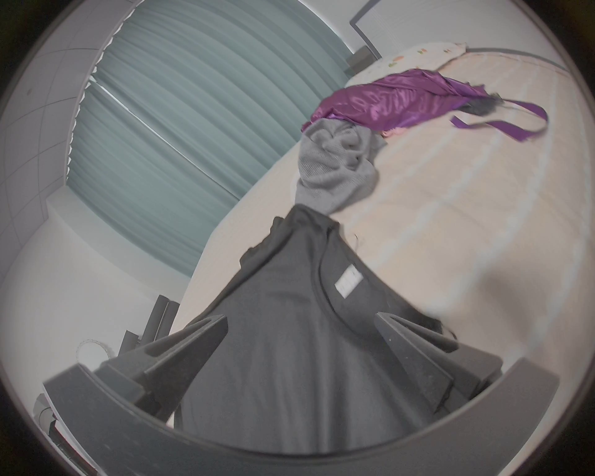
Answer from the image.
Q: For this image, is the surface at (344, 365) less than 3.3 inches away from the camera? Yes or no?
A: no
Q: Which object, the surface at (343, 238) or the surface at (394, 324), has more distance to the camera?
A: surface at (343, 238)
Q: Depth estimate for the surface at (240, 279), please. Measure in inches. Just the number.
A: 13.3
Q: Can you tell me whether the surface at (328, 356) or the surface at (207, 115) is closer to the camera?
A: surface at (328, 356)
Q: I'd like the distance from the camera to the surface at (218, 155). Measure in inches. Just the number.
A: 50.1
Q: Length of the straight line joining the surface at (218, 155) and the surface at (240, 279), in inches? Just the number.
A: 54.7
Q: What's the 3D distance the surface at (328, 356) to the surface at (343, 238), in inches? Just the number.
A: 5.8
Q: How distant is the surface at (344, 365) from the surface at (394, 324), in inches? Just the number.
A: 3.4
